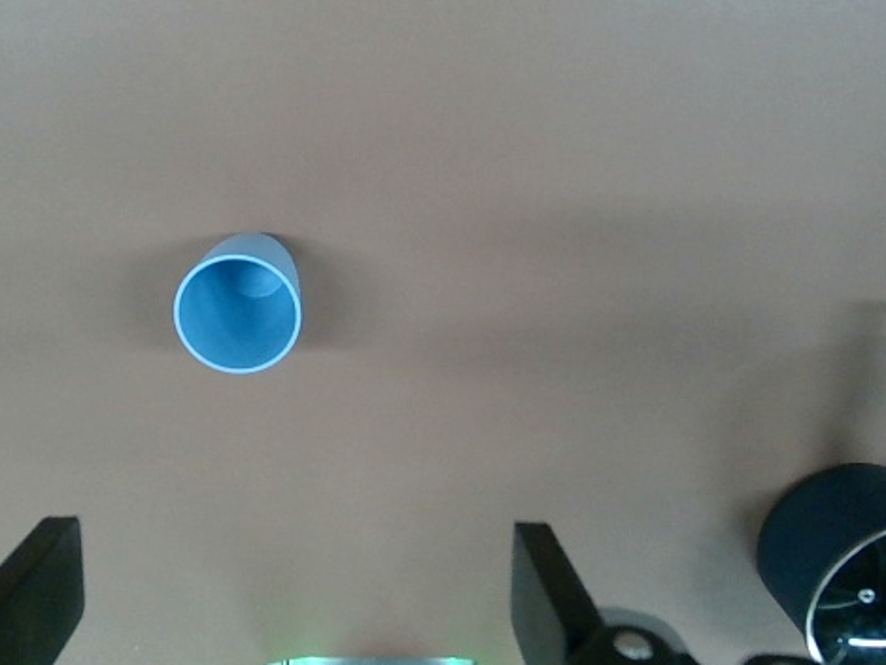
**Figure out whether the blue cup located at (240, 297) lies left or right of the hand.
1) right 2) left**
2

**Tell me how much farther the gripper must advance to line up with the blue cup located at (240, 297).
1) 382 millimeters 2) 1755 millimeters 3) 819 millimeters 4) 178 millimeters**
1

